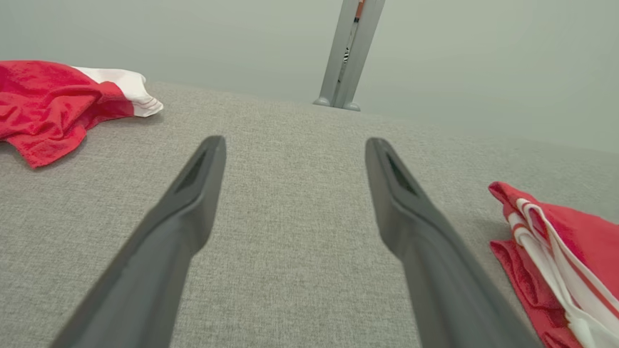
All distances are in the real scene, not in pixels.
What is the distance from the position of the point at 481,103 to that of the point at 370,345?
748 mm

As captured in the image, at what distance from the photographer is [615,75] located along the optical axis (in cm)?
80.2

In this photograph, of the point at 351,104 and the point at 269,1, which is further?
the point at 351,104

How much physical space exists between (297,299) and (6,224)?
18.7 cm

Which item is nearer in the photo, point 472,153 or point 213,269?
point 213,269

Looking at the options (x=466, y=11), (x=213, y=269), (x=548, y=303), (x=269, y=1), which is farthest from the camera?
(x=466, y=11)

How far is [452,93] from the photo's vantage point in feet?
2.579

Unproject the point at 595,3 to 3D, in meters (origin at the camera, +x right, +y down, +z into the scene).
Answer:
(0.582, -0.344, 0.692)

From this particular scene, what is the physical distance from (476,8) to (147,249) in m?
0.781

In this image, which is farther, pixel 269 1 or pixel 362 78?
pixel 362 78

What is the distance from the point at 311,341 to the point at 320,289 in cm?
3.1

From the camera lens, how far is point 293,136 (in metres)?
0.353

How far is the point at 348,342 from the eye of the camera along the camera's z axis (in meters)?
0.203

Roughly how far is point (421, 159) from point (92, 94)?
322mm

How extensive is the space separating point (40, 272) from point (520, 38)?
2.839ft

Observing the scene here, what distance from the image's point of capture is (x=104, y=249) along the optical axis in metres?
0.207

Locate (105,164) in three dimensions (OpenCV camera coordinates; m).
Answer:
(-0.160, -0.007, 0.260)

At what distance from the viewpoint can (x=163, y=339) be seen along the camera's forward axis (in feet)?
0.221

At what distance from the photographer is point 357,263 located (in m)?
0.244

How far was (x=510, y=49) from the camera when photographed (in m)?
0.733

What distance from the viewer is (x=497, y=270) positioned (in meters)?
0.266

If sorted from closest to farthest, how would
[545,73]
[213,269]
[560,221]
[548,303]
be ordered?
[213,269] → [548,303] → [560,221] → [545,73]

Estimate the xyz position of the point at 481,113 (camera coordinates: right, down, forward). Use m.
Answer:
(0.399, -0.143, 0.826)
